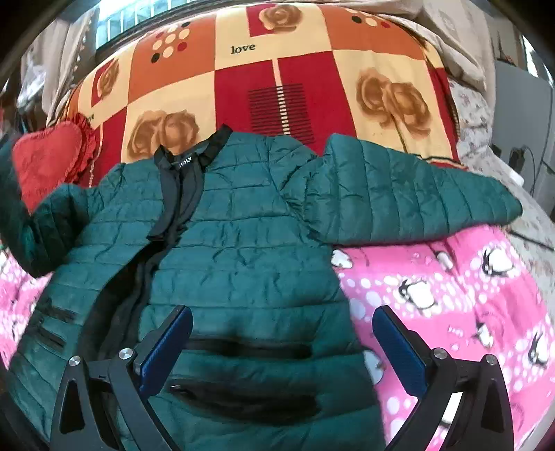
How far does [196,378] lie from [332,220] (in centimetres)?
22.2

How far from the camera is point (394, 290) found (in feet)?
0.714

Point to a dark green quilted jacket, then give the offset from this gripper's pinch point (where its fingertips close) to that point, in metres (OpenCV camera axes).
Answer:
(243, 250), offset (-0.042, -0.031, 0.116)

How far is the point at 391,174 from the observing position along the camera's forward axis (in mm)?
274

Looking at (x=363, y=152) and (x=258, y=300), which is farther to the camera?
(x=363, y=152)

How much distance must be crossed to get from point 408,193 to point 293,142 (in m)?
0.204

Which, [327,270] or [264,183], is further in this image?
[264,183]

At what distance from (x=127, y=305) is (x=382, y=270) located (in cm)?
29.7

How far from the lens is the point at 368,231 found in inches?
10.07

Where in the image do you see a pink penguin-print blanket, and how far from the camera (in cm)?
(451, 295), 20.2 cm

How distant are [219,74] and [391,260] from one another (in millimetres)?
480

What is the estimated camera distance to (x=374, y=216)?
10.04 inches

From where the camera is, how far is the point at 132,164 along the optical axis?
0.359m

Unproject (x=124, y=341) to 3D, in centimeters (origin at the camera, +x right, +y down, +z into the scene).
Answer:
(-13.8, 8.6, 14.0)

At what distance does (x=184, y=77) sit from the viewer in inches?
13.18

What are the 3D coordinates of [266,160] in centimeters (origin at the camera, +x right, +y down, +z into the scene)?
(-2.0, -13.5, 32.2)

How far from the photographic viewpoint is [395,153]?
11.12 inches

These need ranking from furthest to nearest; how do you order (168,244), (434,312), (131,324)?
(168,244) → (434,312) → (131,324)

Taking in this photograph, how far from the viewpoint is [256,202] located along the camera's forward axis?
0.289 metres

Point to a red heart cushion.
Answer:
(49,156)
